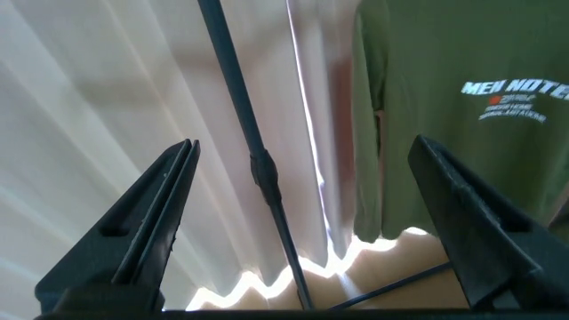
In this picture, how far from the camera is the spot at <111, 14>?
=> 38.1 cm
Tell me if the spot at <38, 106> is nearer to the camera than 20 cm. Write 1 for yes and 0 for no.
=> 0
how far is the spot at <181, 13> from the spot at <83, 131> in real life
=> 25.4 cm
